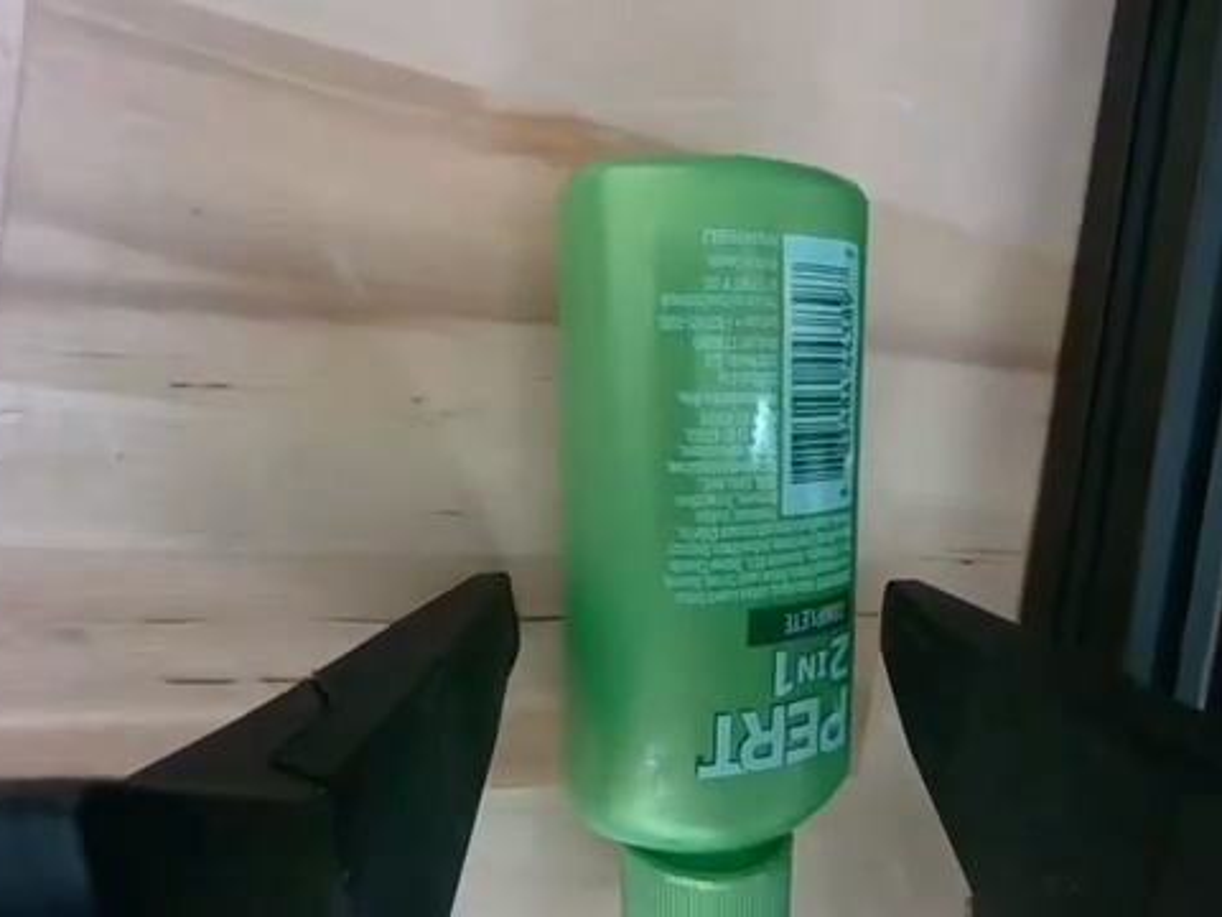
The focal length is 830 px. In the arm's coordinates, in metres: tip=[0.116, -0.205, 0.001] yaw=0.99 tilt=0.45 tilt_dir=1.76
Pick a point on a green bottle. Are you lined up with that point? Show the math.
Green bottle: at (716, 510)
Going straight down, the gripper lands at: (697, 610)
Gap right in the picture ≈ -0.005 m, ignoring height (the point only appears right of the landing spot because of the viewpoint)
Gap up in the picture ≈ 0.015 m
Picture right, in the arm's axes = (cos(yaw), sin(yaw)) = (cos(0.99), sin(0.99)) = (0.549, 0.836)
Picture up, in the arm's axes = (-sin(yaw), cos(yaw)) = (-0.836, 0.549)
Move = gap right · picture right + gap up · picture up = -0.005 · (0.549, 0.836) + 0.015 · (-0.836, 0.549) = (-0.015, 0.004) m
New position = tip + move = (0.116, -0.205) + (-0.015, 0.004) = (0.101, -0.201) m
Distance to move = √((-0.015)² + 0.004²) = 0.016 m
Lined up (within 0.02 m)? 0.016 < 0.02, so yes
